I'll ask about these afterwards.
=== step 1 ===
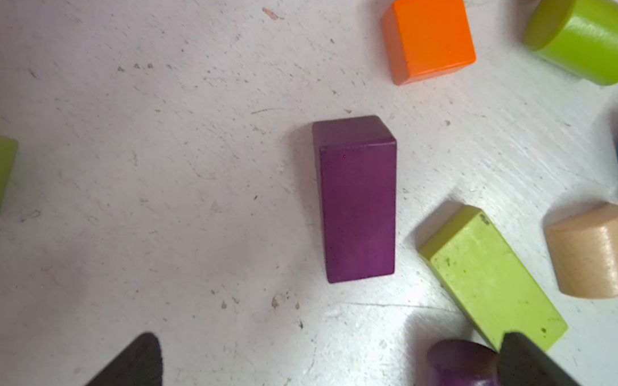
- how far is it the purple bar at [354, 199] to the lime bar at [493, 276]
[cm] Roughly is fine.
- 6 centimetres.
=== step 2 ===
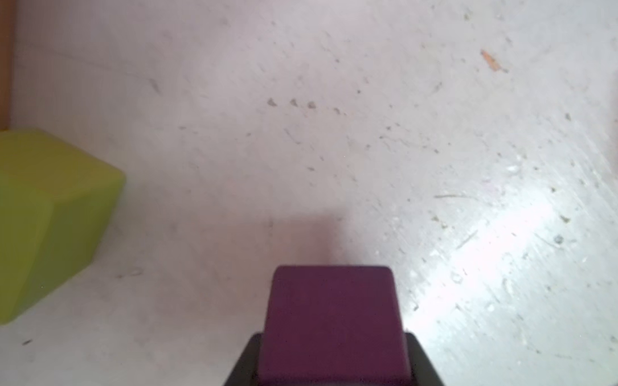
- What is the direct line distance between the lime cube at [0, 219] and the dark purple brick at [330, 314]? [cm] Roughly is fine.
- 7 centimetres.
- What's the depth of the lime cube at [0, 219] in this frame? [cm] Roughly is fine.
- 8 centimetres.
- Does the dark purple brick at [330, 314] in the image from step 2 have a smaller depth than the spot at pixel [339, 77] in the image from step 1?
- Yes.
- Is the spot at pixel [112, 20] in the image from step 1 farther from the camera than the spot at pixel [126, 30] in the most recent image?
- Yes.
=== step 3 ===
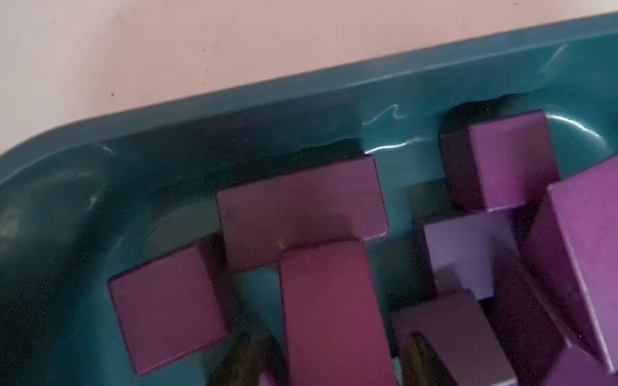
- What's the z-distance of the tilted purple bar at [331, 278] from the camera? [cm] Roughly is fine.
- 12 centimetres.
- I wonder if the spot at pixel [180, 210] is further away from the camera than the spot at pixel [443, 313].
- Yes.
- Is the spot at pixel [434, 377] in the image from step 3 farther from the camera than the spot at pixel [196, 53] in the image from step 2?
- No.
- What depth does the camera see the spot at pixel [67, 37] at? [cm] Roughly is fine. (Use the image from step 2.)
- 10 centimetres.
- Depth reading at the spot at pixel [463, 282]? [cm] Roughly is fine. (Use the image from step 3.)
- 14 centimetres.
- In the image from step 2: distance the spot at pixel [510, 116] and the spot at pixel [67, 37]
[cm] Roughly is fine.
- 12 centimetres.
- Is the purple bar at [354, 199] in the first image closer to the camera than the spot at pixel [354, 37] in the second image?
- No.
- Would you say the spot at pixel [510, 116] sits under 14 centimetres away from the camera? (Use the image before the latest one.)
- Yes.
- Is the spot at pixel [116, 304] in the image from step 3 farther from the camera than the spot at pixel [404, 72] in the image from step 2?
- Yes.
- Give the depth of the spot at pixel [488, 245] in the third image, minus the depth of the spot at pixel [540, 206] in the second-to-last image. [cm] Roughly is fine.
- 3 centimetres.
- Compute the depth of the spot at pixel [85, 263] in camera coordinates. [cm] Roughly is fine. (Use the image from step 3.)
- 15 centimetres.
